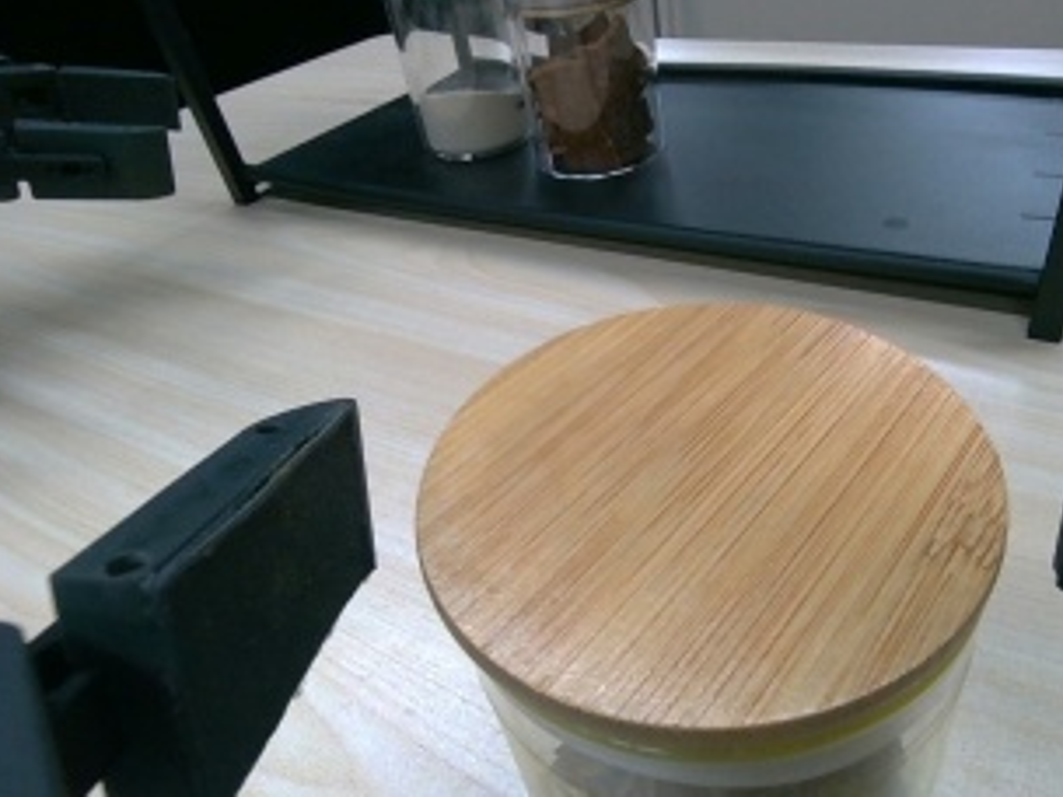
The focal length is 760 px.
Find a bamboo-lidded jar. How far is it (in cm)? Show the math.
Location: (711, 498)
Opposite edges: (417, 548), (1005, 548)
Span in pixels = 1005 - 417 = 588 px
Actual span ≈ 6.1 cm
Depth = focal length × actual span / span in pixels = 760 × 6.1 / 588 = 7.9 cm
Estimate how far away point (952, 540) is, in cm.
7.8
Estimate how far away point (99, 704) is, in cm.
5.9
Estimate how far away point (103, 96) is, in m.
0.311
